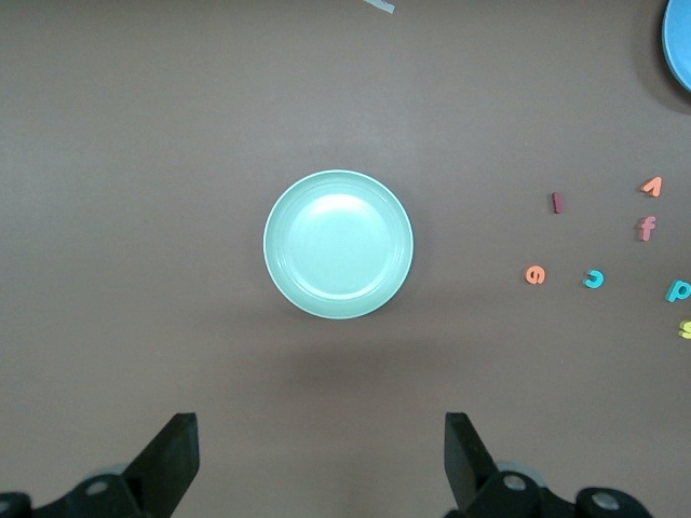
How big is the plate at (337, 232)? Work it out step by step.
True size ≈ 19.9 cm
Edge pixels: (285, 191), (391, 297)
Size in pixels = √((391 - 285)² + (297 - 191)²) = 150 px
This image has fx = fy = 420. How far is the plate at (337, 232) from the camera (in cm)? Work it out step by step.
Depth = focal length × true size / size in pixels = 420 × 19.9 / 150 = 55.7 cm
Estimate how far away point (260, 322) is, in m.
0.59
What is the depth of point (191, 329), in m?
0.60
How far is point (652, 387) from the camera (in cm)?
59.1
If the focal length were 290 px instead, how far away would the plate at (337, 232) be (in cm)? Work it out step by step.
Depth = focal length × true size / size in pixels = 290 × 19.9 / 150 = 38.5 cm
